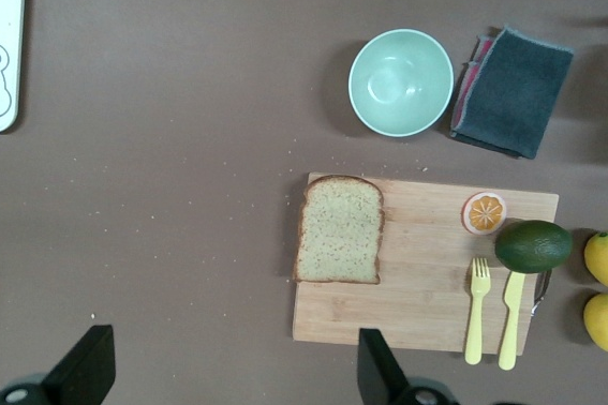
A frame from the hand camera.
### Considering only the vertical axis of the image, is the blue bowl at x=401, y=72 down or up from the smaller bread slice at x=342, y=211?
up

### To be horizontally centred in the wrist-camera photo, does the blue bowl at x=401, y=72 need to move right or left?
left

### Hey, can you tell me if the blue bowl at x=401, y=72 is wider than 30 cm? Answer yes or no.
no

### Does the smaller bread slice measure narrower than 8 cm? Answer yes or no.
no

